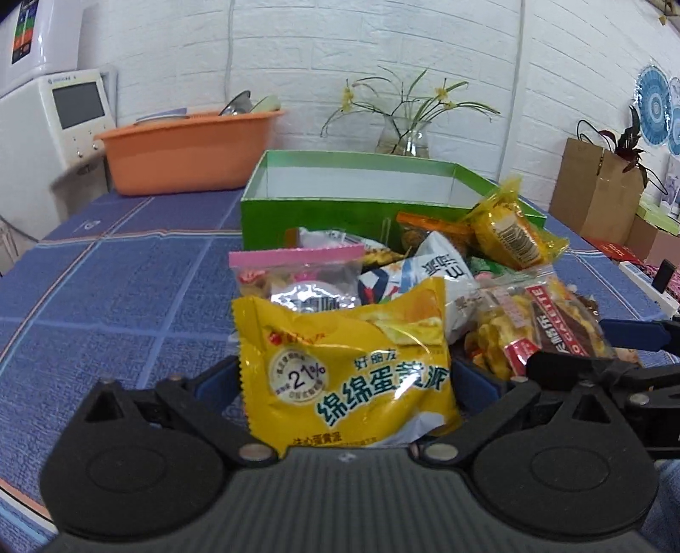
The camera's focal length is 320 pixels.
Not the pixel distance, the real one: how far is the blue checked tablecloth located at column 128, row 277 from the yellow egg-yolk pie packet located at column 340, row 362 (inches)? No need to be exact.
9 in

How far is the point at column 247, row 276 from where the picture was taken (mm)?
171 mm

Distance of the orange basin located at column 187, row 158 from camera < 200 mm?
no

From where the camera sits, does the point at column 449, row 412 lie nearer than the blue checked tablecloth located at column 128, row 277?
yes

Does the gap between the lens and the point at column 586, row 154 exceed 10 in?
yes

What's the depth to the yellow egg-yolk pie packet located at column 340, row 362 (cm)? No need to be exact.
13 cm

